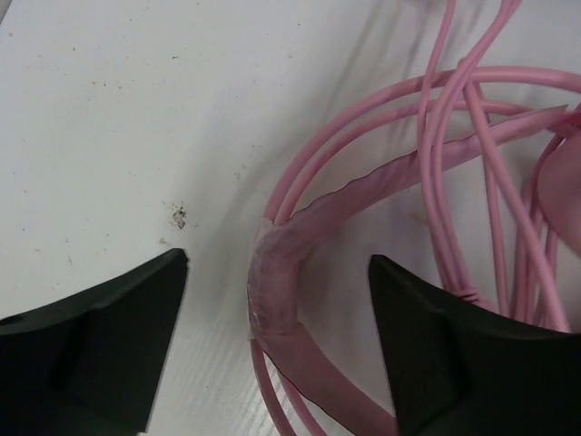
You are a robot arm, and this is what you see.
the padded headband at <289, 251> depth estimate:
146 millimeters.
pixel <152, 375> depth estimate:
119 millimeters.
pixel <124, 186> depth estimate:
189 millimeters.
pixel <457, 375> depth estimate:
71 millimeters.
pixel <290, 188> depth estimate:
182 millimeters.
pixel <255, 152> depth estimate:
185 millimeters.
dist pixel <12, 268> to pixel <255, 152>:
146 millimeters.
